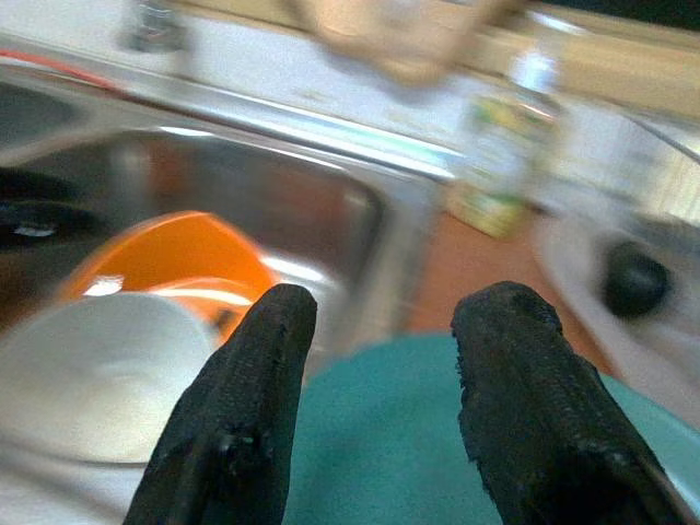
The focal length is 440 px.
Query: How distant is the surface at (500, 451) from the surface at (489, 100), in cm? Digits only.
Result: 36.3
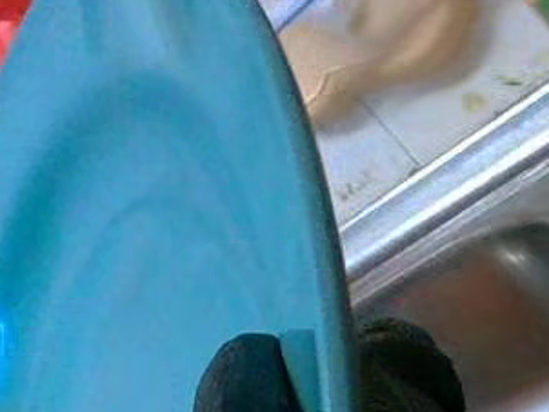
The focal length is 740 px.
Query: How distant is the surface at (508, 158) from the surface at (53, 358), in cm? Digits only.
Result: 35.3
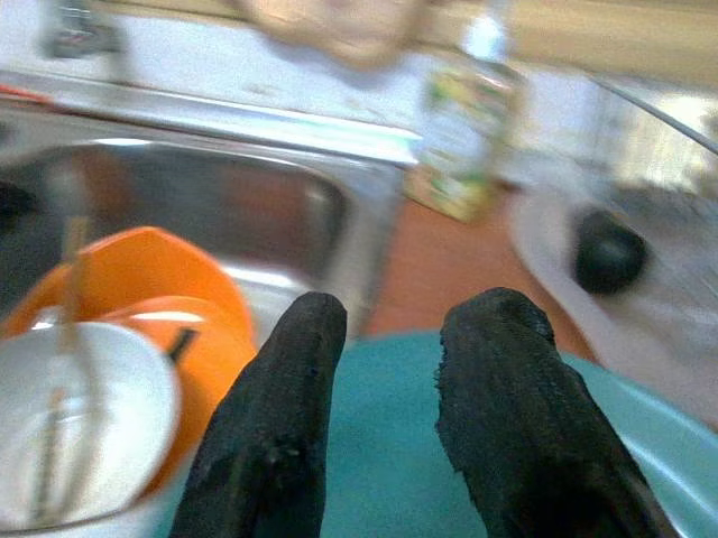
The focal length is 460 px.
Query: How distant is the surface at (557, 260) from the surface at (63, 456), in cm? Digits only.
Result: 36.0
